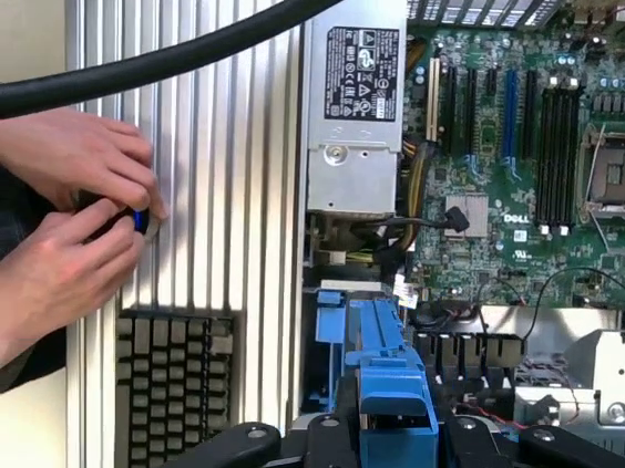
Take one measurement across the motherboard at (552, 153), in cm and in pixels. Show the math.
Physical size ≈ 26.3 cm
Edges: (549, 275), (556, 23)
Size in pixels = √((556 − 549)² + (275 − 23)²) = 252 px
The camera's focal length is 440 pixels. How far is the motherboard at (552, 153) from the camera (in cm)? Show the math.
Depth = focal length × physical size ÷ size in pixels = 440 × 26.3 ÷ 252 = 45.9 cm
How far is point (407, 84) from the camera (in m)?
0.45
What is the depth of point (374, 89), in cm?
30.6
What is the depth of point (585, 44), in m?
0.45
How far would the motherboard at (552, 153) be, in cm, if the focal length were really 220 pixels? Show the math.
Depth = focal length × physical size ÷ size in pixels = 220 × 26.3 ÷ 252 = 23.0 cm
